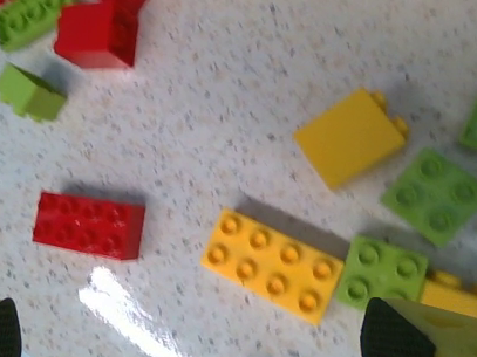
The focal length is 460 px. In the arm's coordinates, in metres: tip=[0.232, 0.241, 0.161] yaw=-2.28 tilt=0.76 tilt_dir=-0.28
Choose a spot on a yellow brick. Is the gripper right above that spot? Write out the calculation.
Yellow brick: at (273, 265)
Where the gripper would land: (295, 282)
Offset right in the picture ≈ -0.009 m
Offset up in the picture ≈ 0.008 m
Picture right, in the arm's axes = (cos(yaw), sin(yaw)) = (cos(-2.28), sin(-2.28)) = (-0.651, -0.759)
Picture up, in the arm's axes = (-sin(yaw), cos(yaw)) = (0.759, -0.651)
Move = offset right × picture right + offset up × picture up = -0.009 × (-0.651, -0.759) + 0.008 × (0.759, -0.651) = (0.012, 0.002) m
Target = tip + move = (0.232, 0.241) + (0.012, 0.002) = (0.244, 0.243) m
Length of the move = √(0.012² + 0.002²) = 0.012 m
Lined up (within 0.02 m)? 0.012 < 0.02, so yes
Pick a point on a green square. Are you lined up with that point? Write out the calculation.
Green square: at (435, 194)
Where the gripper would land: (295, 282)
Offset right in the picture ≈ 0.063 m
Offset up in the picture ≈ 0.037 m
Picture right, in the arm's axes = (cos(yaw), sin(yaw)) = (cos(-2.28), sin(-2.28)) = (-0.651, -0.759)
Picture up, in the arm's axes = (-sin(yaw), cos(yaw)) = (0.759, -0.651)
Move = offset right × picture right + offset up × picture up = 0.063 × (-0.651, -0.759) + 0.037 × (0.759, -0.651) = (-0.013, -0.072) m
Target = tip + move = (0.232, 0.241) + (-0.013, -0.072) = (0.219, 0.169) m
Length of the move = √((-0.013)² + (-0.072)²) = 0.073 m
Lined up (within 0.02 m)? 0.073 ≥ 0.02, so no
